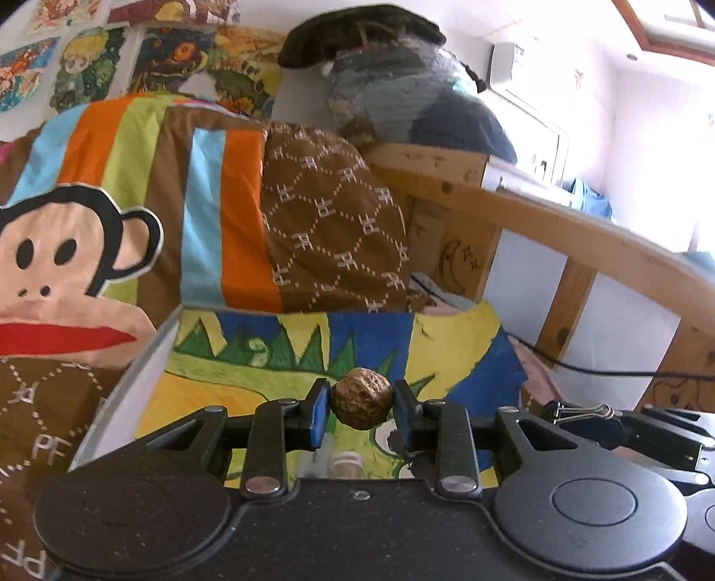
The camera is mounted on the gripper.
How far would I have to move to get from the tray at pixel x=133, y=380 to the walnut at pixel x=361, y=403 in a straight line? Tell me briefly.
Close to 22.8 centimeters.
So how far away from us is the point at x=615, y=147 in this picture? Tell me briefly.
Approximately 183.9 centimeters.
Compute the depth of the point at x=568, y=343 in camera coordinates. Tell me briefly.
About 42.1 centimeters.
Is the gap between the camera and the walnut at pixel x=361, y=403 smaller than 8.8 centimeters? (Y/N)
N
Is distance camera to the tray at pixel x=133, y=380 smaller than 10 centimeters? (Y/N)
N
